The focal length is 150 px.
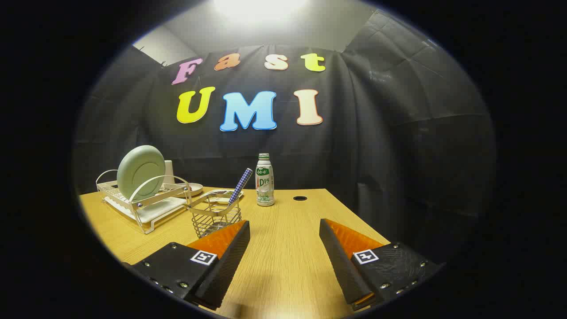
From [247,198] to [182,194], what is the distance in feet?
0.901

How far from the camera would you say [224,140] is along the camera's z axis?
2.652 ft

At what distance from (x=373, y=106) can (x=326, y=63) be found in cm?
59.5

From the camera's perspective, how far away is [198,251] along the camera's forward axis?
6.5 cm

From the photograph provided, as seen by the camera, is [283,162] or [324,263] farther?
[283,162]

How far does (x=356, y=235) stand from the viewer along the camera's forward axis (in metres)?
0.101

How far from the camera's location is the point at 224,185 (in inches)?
32.19

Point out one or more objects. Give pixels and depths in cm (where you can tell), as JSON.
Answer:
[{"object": "dish rack", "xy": [144, 199]}, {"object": "spoon handle", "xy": [240, 184], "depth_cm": 28.6}, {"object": "plate", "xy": [140, 172]}, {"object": "wire basket", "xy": [215, 216]}, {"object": "table", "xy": [288, 266], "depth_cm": 16.7}, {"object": "bottle", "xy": [265, 180], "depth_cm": 47.3}]

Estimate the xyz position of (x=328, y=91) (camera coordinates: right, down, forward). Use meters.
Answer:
(0.284, -0.574, 0.844)

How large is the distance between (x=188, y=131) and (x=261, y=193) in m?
0.737

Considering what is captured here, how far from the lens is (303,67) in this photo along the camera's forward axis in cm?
83.7

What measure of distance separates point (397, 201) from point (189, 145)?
123.6 cm

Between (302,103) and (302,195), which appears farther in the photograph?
(302,103)

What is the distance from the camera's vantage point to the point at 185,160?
78.3 cm

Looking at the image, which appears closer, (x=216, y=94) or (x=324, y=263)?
(x=324, y=263)

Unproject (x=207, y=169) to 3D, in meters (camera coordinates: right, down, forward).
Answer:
(-0.489, 0.030, 0.802)

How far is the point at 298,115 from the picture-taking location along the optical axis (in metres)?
0.847

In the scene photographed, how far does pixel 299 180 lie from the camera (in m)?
0.855
